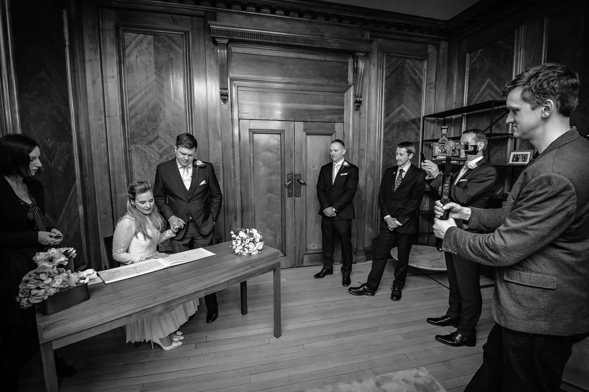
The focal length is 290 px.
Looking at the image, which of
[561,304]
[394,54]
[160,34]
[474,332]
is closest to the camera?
[561,304]

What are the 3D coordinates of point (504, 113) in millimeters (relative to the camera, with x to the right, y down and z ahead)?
(2582, -1013, 3578)

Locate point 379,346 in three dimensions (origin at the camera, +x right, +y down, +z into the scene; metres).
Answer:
(0.71, 1.27, 2.45)

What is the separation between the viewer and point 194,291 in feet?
6.01

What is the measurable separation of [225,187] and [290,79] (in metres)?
1.75

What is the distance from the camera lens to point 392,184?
3.51 metres

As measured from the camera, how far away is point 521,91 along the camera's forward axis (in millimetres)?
1226

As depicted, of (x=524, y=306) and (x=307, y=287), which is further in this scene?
(x=307, y=287)

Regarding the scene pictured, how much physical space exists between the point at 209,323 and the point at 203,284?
1180 millimetres

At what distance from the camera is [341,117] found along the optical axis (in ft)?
14.1

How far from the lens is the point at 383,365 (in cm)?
221

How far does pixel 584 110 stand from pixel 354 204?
2.72 meters

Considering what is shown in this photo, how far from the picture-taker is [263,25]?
12.6ft

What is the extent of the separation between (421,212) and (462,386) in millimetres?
3034

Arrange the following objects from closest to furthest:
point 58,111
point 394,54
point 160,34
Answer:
point 58,111, point 160,34, point 394,54

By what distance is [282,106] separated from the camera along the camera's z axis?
408cm

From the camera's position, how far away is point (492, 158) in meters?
3.95

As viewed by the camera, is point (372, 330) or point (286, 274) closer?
point (372, 330)

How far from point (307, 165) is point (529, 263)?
3256 mm

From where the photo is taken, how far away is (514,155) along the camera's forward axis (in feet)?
11.4

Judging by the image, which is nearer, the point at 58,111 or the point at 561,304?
the point at 561,304

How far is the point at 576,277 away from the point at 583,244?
0.13 m

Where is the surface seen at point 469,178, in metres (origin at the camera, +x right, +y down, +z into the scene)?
(1.48, -0.14, 2.45)
